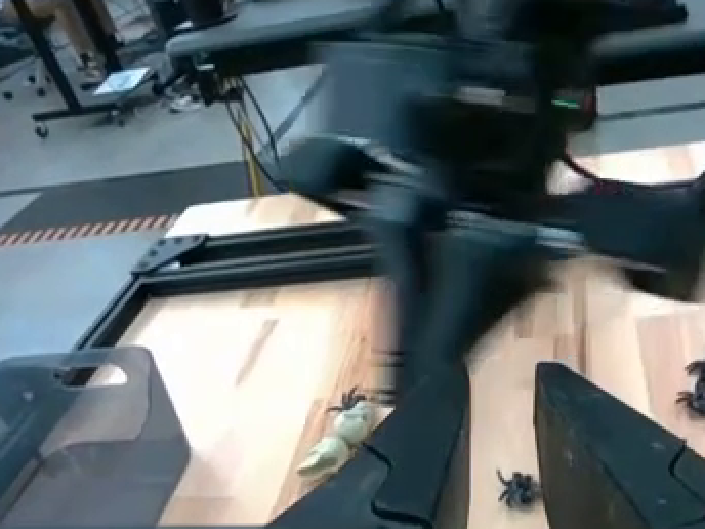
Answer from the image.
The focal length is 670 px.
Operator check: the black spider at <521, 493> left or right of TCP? Right.
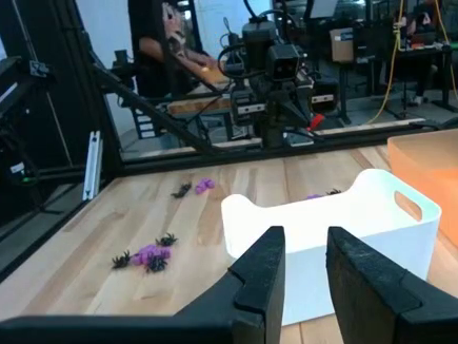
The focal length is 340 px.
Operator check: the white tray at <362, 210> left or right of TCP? Right.
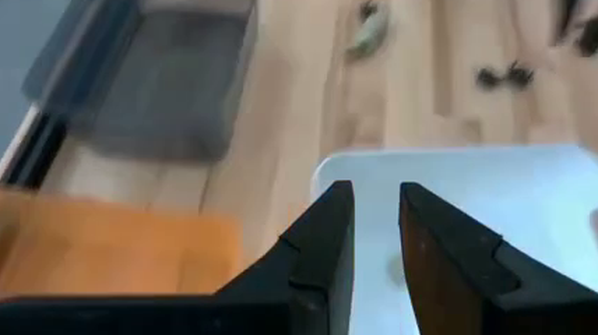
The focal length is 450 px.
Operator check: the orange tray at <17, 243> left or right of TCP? Left.
